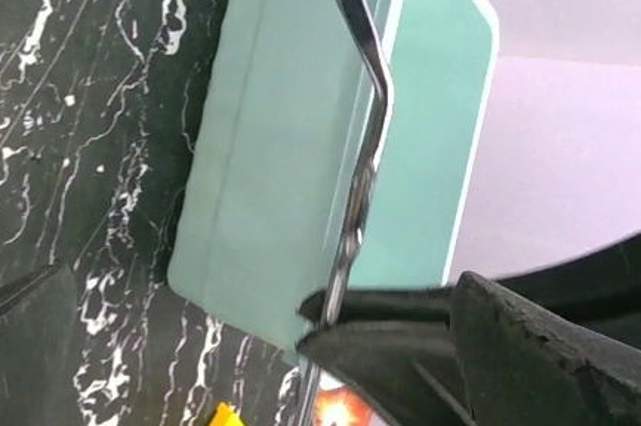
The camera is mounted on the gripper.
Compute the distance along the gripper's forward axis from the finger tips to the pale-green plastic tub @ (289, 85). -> Looks like 0.234 m.
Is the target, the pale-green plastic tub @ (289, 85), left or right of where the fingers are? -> Right, as far as I can tell.
